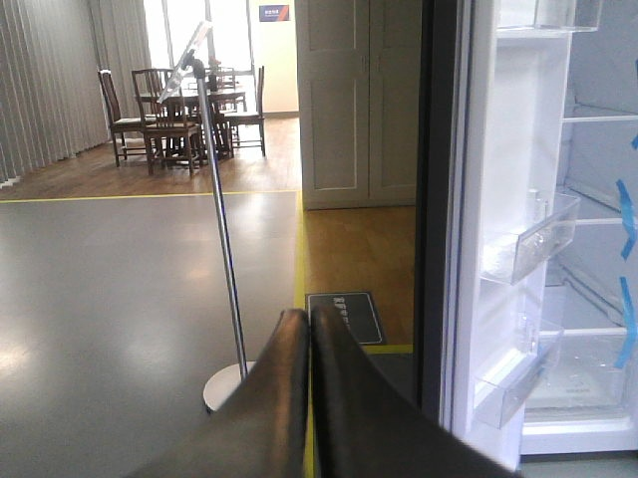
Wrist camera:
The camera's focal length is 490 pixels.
the spot at pixel (633, 46) vs the white panelled double door near (349, 100), which is further away -> The white panelled double door near (349, 100).
